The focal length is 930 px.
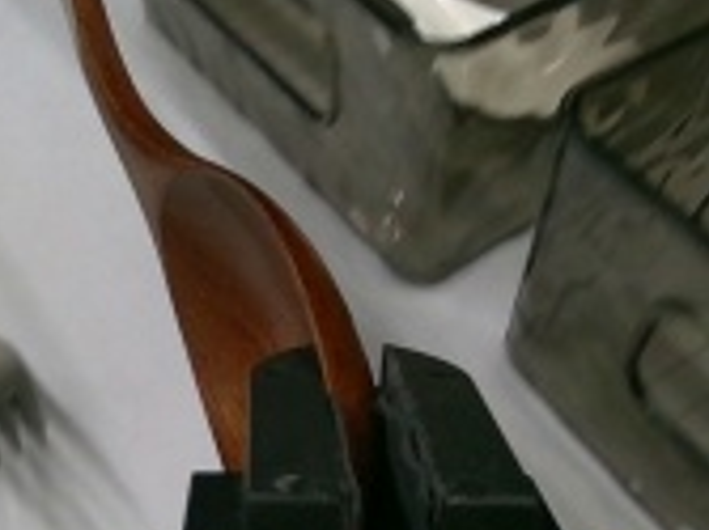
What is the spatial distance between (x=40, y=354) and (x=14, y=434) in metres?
0.024

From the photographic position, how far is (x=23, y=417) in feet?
0.709

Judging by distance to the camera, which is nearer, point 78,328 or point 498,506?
point 498,506

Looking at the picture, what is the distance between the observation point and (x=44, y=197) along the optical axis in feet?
0.865

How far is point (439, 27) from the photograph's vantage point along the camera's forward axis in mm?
285

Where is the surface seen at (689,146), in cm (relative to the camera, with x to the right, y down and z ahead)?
(7.2, -2.5, 21.3)

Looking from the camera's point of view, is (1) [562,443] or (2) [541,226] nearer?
(2) [541,226]

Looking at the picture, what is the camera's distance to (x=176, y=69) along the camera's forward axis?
0.974 feet

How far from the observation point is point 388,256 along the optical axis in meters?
0.240

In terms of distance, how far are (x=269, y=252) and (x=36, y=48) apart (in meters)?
0.211

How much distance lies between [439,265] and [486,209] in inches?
0.70

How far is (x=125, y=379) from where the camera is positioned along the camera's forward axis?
0.736 feet

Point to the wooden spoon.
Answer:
[222,243]

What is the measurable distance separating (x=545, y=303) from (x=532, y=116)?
0.144 feet

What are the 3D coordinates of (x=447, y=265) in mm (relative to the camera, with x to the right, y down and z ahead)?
(23, 0, 239)

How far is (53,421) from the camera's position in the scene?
0.217 meters

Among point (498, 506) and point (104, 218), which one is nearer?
point (498, 506)

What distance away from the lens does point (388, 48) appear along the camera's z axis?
192 mm
